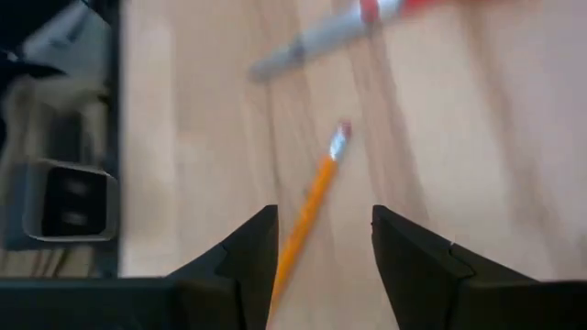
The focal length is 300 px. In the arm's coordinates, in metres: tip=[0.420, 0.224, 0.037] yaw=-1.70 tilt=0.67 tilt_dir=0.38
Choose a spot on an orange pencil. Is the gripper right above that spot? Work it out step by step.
Orange pencil: at (315, 187)
Spot straight below the gripper: (348, 221)
Gap right in the picture: about -0.016 m
Gap up in the picture: about 0.018 m
Picture right, in the arm's axes = (cos(yaw), sin(yaw)) = (cos(-1.70), sin(-1.70)) = (-0.129, -0.992)
Picture up, in the arm's axes = (-sin(yaw), cos(yaw)) = (0.992, -0.129)
Move = gap right * picture right + gap up * picture up = -0.016 * (-0.129, -0.992) + 0.018 * (0.992, -0.129) = (0.020, 0.014) m
Target = tip + move = (0.420, 0.224) + (0.020, 0.014) = (0.440, 0.238) m
Length of the move = sqrt(0.020^2 + 0.014^2) = 0.024 m
Lined up (within 0.02 m)? 0.024 >= 0.02, so no
